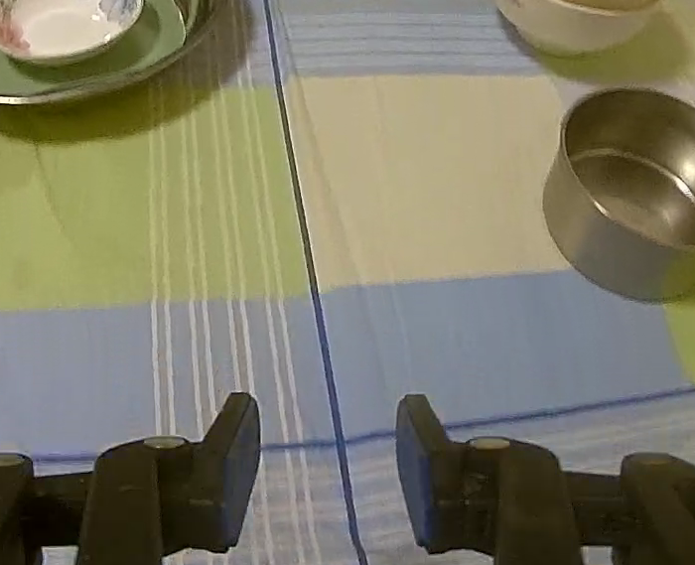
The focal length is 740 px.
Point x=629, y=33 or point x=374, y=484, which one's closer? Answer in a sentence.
Of point x=629, y=33 and point x=374, y=484, the one nearer the lens is point x=374, y=484.
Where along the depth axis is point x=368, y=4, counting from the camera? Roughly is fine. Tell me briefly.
Point x=368, y=4 sits 483 mm from the camera.
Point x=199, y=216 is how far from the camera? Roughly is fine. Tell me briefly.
The camera is separated from point x=199, y=216 by 373 mm.
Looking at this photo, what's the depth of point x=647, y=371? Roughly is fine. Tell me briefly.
The camera's distance to point x=647, y=371 comes out to 341 mm.
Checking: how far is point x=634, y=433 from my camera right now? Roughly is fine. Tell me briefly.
Point x=634, y=433 has a depth from the camera of 322 mm.
